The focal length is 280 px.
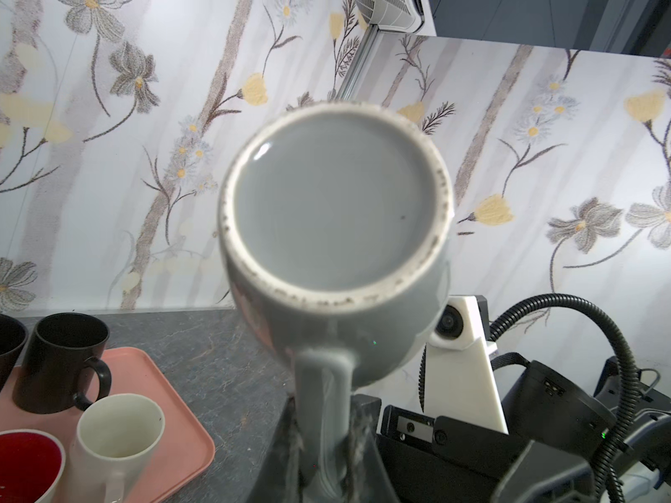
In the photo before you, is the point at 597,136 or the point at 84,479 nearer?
the point at 84,479

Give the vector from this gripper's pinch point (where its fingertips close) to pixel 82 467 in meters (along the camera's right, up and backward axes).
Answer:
(-0.238, -0.144, -0.166)

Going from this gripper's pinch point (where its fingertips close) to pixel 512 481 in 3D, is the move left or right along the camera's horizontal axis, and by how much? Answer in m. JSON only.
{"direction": "right", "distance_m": 0.083}

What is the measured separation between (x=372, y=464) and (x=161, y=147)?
0.70 m

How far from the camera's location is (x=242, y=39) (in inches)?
24.60

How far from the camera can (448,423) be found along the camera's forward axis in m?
0.17

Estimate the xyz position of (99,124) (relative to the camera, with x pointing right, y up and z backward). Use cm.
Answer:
(-43.1, 21.7, -49.2)

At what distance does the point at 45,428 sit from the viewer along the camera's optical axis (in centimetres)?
34.8

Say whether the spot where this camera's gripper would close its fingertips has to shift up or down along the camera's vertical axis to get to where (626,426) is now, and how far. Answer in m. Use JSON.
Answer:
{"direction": "down", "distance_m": 0.062}

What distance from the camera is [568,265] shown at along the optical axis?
608 millimetres

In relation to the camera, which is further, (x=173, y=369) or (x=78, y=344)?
(x=173, y=369)

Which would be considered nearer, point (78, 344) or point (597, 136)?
point (78, 344)

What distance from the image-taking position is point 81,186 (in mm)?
506

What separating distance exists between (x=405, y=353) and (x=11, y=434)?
401 millimetres

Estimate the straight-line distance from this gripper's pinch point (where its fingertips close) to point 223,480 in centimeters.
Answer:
43.7

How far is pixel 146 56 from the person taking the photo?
0.51 metres

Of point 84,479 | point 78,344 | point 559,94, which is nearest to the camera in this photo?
point 84,479

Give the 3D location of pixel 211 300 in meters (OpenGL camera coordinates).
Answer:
(-0.385, -0.143, -0.857)

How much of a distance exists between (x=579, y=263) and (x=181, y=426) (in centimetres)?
80.0

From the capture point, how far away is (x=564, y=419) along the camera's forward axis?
20.6cm

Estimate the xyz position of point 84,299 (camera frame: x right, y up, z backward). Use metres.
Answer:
(-0.537, -0.095, -0.576)

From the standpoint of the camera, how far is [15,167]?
430mm

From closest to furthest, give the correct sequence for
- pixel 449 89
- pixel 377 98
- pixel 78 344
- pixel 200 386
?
1. pixel 78 344
2. pixel 200 386
3. pixel 449 89
4. pixel 377 98

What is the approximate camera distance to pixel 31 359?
34.3 centimetres

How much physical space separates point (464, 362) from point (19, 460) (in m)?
0.42

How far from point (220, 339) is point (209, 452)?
1.003 feet

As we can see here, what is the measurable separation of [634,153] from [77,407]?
104.5 cm
